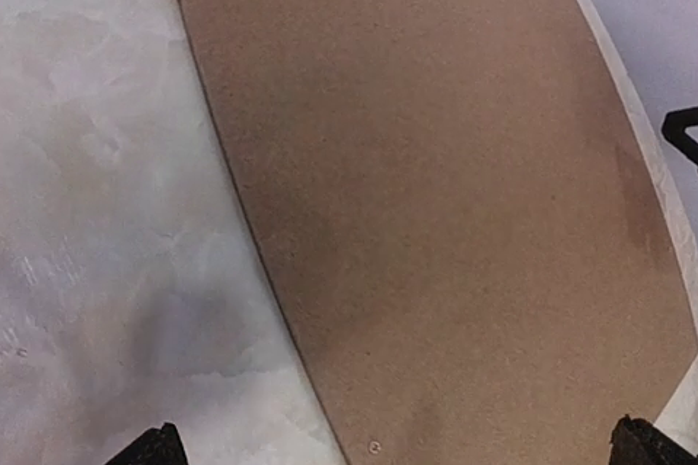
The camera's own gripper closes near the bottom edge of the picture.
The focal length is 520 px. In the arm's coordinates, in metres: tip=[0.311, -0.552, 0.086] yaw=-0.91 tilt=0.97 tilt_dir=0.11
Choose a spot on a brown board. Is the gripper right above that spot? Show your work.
Brown board: at (434, 156)
Going straight down, the gripper lands at: (254, 426)
Offset right in the picture: about 0.076 m
Offset up in the picture: about 0.109 m
Picture right, in the arm's axes = (cos(yaw), sin(yaw)) = (cos(-0.91), sin(-0.91)) = (0.614, -0.790)
Picture up, in the arm's axes = (-sin(yaw), cos(yaw)) = (0.790, 0.614)
Move = offset right * picture right + offset up * picture up = 0.076 * (0.614, -0.790) + 0.109 * (0.790, 0.614) = (0.133, 0.007) m
Goal = tip + move = (0.311, -0.552) + (0.133, 0.007) = (0.444, -0.545) m
Distance to move = sqrt(0.133^2 + 0.007^2) = 0.133 m
Lined up (within 0.02 m)? 0.133 >= 0.02, so no
